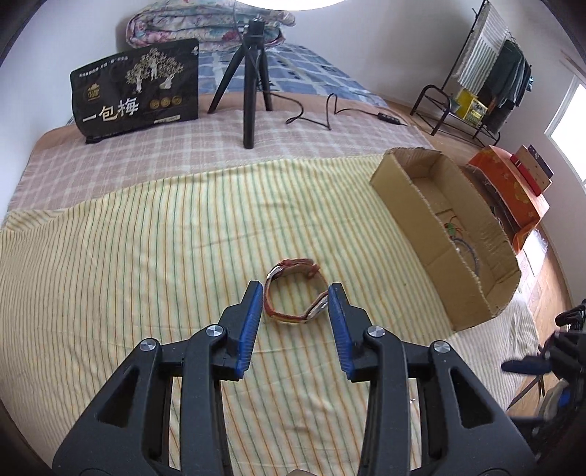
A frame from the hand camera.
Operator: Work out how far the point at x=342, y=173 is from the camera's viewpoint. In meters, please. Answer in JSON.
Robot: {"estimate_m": 0.312}
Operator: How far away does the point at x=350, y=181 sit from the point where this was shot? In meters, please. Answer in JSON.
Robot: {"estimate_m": 0.306}
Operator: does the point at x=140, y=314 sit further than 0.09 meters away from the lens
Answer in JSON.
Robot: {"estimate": true}
